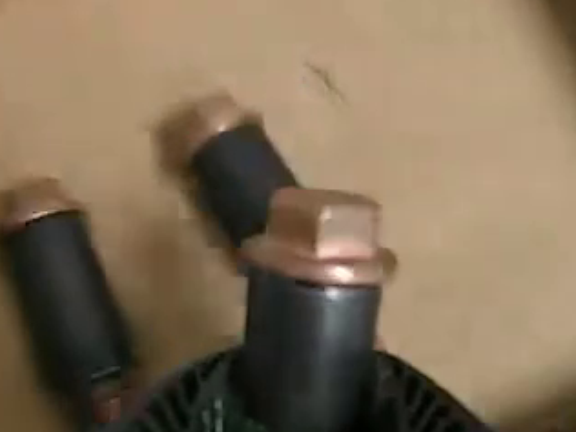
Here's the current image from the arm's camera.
### Estimate the distance that separates pixel column 57, row 392 and pixel column 190, row 403. Use cm.
About 7.0 centimetres.

### need distance pixel column 502, row 141 to pixel column 214, row 188
Use cm.
About 6.4 centimetres.

### Find the depth of pixel column 319, row 327. Use cm.
About 11.3 centimetres.

### Estimate the distance between the camera and pixel column 341, row 325. Use cm.
About 11.3 centimetres.

### what depth is pixel column 57, row 392 at
Use cm.
About 17.4 centimetres.

